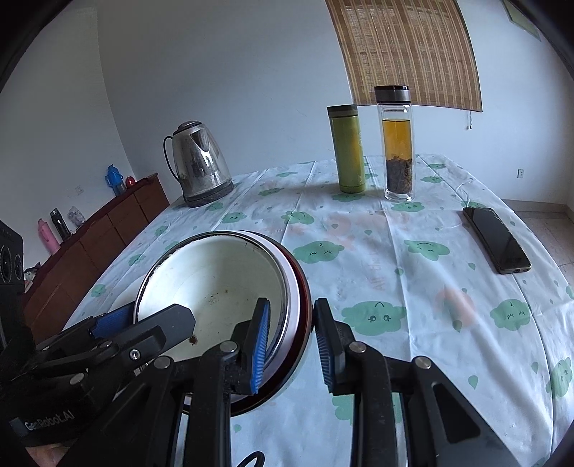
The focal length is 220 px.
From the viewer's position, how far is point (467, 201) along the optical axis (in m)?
0.320

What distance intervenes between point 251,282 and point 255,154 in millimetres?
1818

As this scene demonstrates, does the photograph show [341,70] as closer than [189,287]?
No

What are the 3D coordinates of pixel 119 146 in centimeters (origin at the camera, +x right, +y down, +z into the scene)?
(-205.5, -121.4, 186.2)

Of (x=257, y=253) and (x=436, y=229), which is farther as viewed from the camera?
(x=436, y=229)

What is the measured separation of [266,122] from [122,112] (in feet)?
6.005

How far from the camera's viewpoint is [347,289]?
0.243m

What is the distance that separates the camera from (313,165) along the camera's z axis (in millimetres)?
651

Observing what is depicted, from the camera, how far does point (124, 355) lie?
0.211 ft

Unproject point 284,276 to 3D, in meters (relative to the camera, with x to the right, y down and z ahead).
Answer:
(-0.002, 0.016, 0.120)

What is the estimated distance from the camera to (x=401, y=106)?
10.78 inches

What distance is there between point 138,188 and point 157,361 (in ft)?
7.992

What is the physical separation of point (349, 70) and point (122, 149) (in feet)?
8.476

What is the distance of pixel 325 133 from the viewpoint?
5.036 ft

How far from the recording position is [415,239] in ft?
0.920

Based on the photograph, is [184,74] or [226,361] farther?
[184,74]

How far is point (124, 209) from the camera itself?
1.686 m
